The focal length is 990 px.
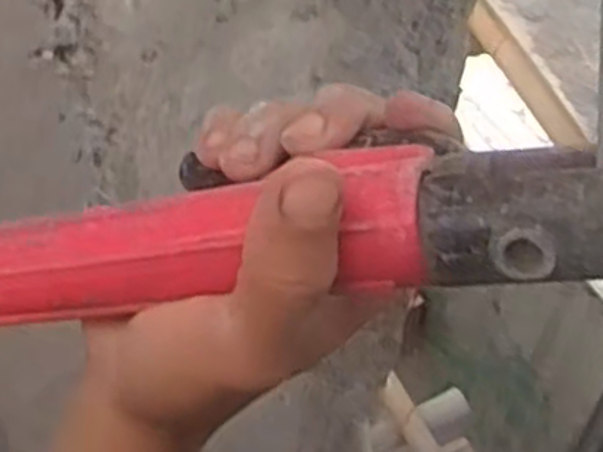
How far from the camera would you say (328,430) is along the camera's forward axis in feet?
5.72

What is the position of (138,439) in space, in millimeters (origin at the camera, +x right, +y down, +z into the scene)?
(-49, 65, 301)

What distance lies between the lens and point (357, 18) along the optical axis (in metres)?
0.94

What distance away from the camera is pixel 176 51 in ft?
2.47

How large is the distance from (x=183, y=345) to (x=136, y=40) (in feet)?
1.62

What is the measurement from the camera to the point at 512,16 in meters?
1.52

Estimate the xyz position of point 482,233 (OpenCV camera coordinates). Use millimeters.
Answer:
(42, 2, 233)

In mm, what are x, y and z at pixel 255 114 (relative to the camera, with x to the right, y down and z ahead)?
(-14, -34, 303)

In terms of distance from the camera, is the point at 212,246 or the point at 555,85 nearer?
the point at 212,246

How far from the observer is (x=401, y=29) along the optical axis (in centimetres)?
102.5

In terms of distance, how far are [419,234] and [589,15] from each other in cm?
133.3

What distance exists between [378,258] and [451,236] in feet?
0.07

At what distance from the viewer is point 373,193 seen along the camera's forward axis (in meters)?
0.25

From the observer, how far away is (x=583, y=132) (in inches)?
52.90

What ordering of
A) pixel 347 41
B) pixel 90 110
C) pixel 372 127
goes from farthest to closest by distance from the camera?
pixel 347 41 → pixel 90 110 → pixel 372 127

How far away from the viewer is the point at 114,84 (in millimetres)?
721

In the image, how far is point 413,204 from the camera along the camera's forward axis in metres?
0.24

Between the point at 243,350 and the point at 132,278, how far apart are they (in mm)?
50

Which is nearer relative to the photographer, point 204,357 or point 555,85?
point 204,357

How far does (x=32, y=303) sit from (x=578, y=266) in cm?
16.0

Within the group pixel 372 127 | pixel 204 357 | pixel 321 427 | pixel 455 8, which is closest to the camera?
pixel 204 357

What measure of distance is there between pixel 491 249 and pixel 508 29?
4.434 feet

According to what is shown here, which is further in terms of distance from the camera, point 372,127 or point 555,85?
point 555,85
